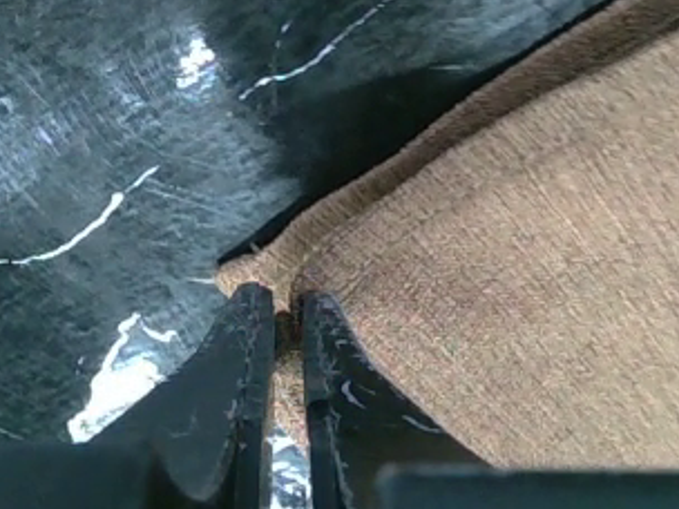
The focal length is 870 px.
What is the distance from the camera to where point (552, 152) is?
0.16 metres

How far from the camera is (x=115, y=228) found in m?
0.17

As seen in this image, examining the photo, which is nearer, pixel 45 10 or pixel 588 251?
pixel 45 10

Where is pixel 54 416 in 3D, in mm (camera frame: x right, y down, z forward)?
(-69, 39, 209)

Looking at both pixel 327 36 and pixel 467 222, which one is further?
pixel 467 222

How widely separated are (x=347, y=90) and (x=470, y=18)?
0.03 metres

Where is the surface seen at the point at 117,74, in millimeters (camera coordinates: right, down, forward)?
(-40, -32, 153)

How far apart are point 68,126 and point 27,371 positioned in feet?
0.22

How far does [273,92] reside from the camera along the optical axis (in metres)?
0.16

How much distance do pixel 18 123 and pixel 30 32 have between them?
0.063ft

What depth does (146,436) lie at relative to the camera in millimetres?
85

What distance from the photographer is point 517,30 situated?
14.9 cm

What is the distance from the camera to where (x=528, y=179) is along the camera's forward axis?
166mm

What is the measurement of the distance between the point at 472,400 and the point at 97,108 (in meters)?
0.10

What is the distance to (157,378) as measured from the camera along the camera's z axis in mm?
201

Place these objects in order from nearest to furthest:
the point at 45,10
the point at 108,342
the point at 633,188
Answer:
the point at 45,10 < the point at 633,188 < the point at 108,342

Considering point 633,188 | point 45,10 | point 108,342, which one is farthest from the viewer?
point 108,342

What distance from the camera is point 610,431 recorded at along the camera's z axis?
8.15 inches

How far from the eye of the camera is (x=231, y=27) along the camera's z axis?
148mm

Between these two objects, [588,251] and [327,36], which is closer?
[327,36]

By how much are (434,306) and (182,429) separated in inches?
4.08

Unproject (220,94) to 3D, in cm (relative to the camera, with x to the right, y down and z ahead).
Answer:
(-2.2, -2.9, 15.6)

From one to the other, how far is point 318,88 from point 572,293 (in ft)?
0.23
